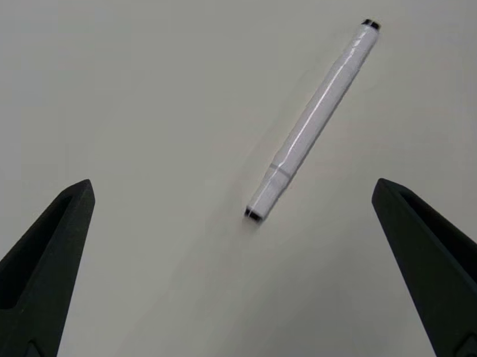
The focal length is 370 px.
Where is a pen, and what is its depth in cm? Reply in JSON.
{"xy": [313, 118], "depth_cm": 24.2}
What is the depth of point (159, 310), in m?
0.26
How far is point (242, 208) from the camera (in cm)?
25.9
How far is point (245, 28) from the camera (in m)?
0.27
